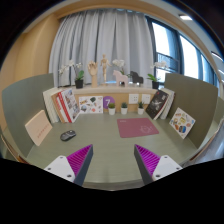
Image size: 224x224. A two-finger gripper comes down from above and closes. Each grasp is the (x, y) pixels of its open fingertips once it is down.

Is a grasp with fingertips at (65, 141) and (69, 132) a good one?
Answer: Yes

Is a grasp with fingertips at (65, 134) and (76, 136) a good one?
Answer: Yes

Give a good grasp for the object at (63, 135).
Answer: [[59, 137], [67, 141]]

